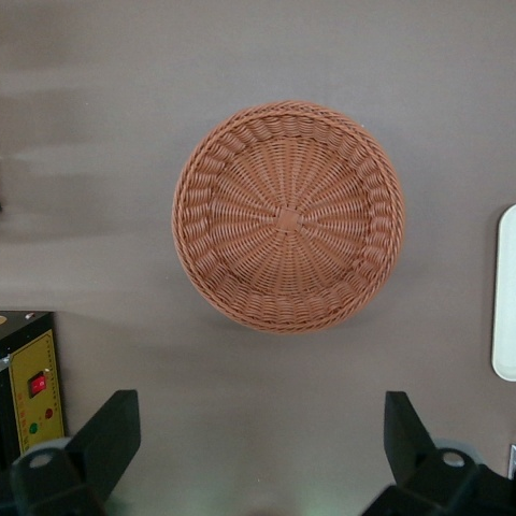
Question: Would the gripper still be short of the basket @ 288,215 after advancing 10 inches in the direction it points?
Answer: Yes.

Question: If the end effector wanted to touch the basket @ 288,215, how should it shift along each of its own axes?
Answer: 0.2 inches to the right; 1.9 inches up; 16.5 inches forward.

